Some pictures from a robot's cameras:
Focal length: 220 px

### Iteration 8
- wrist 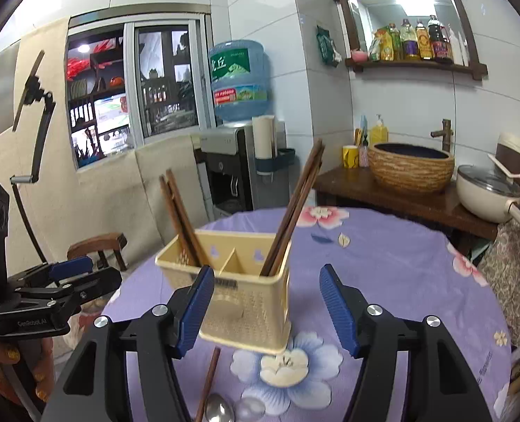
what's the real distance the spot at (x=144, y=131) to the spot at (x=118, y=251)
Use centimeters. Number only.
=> 60.4
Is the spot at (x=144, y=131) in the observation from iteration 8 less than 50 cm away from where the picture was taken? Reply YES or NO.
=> NO.
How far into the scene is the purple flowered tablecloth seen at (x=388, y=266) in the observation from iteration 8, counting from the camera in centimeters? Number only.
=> 35.6

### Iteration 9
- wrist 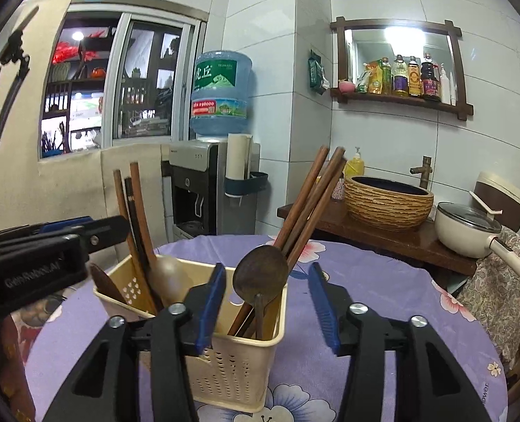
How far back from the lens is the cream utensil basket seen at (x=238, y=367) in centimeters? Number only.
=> 11.5
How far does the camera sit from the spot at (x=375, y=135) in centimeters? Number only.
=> 94.1

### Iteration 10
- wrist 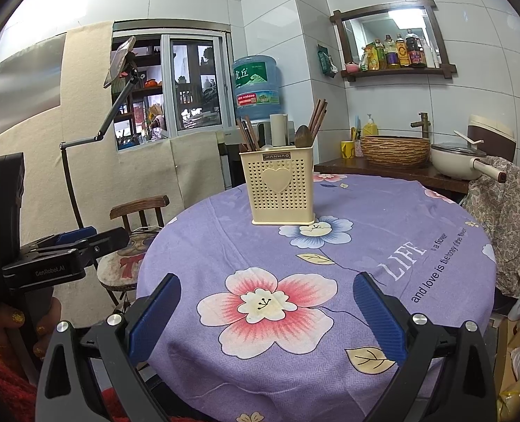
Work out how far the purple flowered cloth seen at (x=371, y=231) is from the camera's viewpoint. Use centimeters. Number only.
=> 35.5
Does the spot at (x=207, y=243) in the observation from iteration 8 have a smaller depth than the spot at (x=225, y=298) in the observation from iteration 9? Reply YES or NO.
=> NO.
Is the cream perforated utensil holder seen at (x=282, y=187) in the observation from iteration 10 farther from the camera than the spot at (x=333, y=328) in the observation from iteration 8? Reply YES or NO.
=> YES.
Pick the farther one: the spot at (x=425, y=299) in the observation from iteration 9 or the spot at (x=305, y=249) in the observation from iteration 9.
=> spot at (x=305, y=249) in the observation from iteration 9
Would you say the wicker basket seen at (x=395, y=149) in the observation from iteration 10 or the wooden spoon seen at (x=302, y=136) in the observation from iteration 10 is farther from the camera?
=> wicker basket
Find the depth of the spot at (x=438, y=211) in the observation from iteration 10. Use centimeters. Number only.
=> 37.4
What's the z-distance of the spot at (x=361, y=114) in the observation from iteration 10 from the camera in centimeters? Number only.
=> 120.8
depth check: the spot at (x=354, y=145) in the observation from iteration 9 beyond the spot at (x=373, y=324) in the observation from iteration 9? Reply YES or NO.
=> YES.
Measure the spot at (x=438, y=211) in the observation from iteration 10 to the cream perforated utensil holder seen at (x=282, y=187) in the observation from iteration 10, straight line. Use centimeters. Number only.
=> 37.6
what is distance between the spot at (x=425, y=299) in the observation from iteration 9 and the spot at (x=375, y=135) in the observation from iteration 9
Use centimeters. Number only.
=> 90.2
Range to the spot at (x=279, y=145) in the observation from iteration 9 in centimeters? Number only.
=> 87.9
